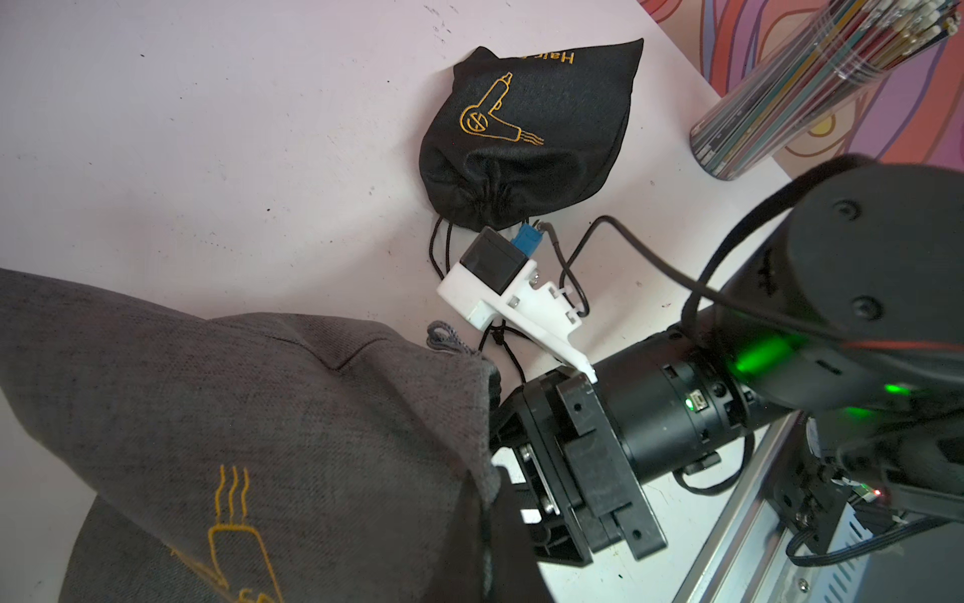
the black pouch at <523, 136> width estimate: 18.1 cm
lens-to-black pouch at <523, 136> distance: 28.2 cm
